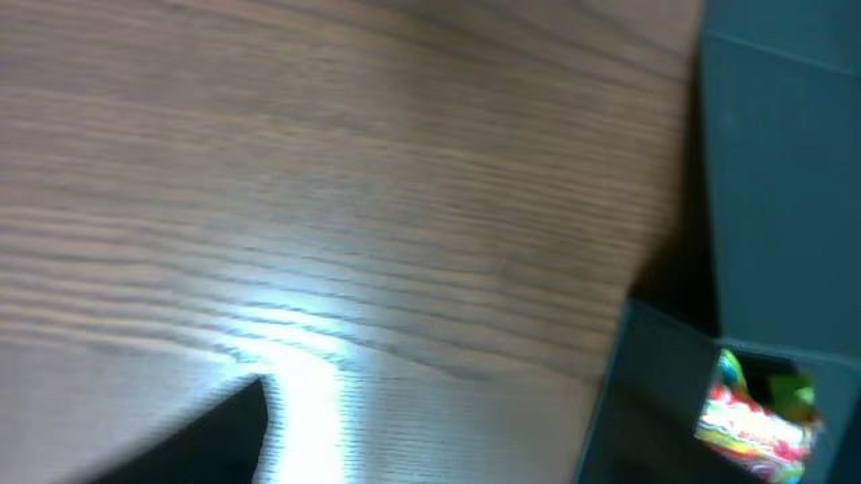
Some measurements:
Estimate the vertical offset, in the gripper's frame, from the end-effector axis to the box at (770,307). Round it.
Shift 5 centimeters down.
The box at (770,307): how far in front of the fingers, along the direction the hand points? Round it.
Close to 10 centimeters.
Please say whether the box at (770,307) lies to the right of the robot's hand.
yes
